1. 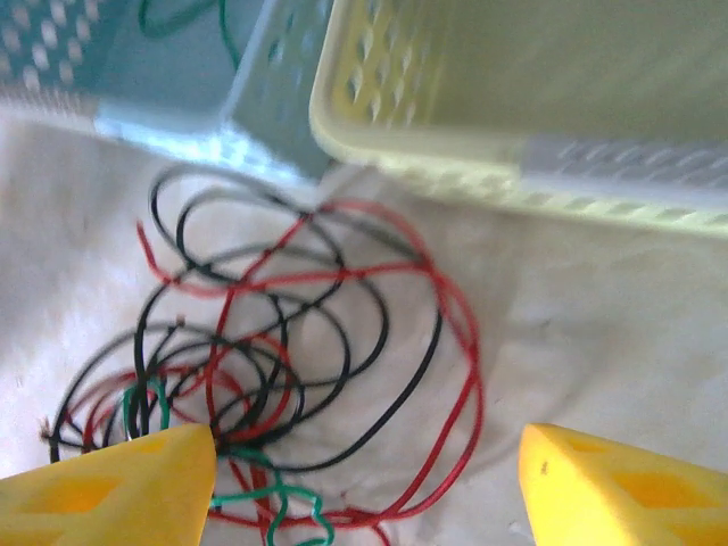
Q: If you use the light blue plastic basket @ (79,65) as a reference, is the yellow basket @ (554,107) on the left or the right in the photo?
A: Right.
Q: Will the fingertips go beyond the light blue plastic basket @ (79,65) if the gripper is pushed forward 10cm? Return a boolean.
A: False
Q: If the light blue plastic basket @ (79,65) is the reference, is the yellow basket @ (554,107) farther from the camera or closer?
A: Closer.
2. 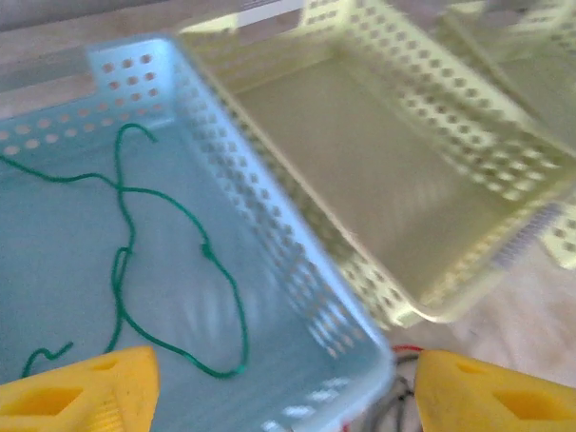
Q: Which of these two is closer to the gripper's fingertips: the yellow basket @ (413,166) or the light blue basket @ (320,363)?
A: The light blue basket.
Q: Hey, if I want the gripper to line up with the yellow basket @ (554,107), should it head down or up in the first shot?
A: Up.
